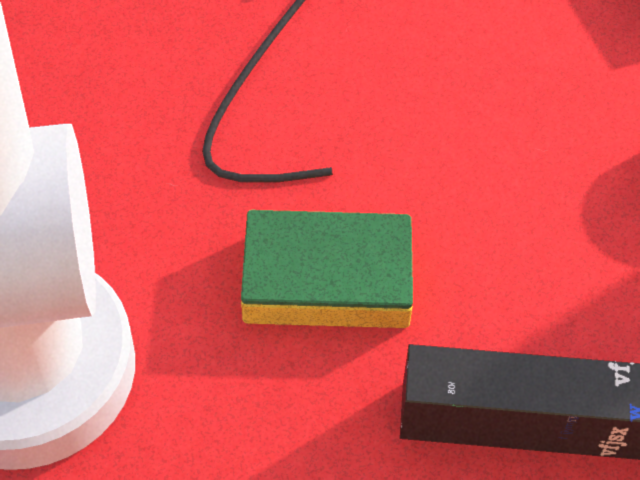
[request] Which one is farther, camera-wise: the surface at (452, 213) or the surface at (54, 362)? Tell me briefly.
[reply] The surface at (452, 213) is more distant.
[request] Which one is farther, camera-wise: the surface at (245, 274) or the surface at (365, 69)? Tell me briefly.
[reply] The surface at (365, 69) is more distant.
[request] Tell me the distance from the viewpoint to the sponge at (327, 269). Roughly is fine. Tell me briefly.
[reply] 78 cm, roughly.
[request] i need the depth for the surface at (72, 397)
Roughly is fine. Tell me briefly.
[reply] Estimated at 72 cm.
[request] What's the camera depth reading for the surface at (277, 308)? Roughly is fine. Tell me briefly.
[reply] Approximately 77 cm.
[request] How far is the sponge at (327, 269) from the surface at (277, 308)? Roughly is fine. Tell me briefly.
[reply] 4 cm or so.
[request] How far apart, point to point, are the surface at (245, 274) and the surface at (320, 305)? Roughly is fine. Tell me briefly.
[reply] I get 5 cm.
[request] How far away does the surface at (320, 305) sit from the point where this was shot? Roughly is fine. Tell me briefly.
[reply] About 77 cm.
